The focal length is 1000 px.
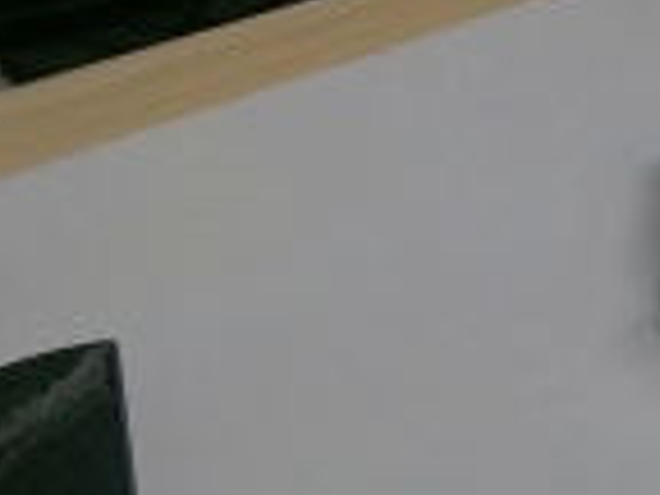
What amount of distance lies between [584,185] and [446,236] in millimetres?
64

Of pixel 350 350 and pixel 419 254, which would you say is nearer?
pixel 350 350

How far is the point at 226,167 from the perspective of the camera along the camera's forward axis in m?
0.403

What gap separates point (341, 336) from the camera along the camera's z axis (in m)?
0.327

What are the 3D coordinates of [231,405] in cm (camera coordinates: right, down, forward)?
(-2.8, 4.8, 30.8)

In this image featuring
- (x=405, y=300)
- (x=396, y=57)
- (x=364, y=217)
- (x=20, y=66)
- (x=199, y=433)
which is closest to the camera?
(x=199, y=433)

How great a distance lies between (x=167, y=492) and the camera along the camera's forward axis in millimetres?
285

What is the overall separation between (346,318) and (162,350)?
0.058 meters

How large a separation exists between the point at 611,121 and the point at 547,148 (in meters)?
0.037

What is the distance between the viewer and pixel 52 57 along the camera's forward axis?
189.9cm

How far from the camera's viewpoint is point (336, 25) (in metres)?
0.533

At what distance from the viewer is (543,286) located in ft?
1.113

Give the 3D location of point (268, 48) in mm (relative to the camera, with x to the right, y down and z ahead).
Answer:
(-28, -98, 517)

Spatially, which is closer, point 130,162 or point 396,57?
point 130,162

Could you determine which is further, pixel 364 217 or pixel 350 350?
pixel 364 217

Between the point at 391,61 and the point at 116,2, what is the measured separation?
1.689 meters

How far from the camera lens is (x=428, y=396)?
305 mm

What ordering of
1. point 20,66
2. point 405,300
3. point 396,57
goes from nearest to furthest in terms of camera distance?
point 405,300 < point 396,57 < point 20,66

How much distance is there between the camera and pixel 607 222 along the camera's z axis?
0.364 meters

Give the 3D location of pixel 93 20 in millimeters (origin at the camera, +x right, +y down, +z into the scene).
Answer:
(-422, -417, 2001)

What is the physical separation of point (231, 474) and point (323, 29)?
11.83 inches

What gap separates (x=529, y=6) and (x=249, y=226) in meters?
0.212

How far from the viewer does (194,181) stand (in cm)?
39.7
